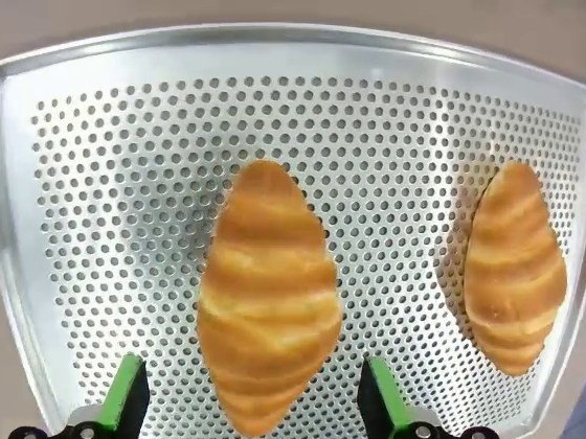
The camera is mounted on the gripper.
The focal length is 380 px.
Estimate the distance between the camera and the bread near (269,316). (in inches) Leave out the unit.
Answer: 6.1
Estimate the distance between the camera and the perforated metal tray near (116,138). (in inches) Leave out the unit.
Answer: 6.6
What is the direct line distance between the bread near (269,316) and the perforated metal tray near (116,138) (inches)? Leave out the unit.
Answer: 4.3
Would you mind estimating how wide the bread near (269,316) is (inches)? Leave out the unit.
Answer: 2.5
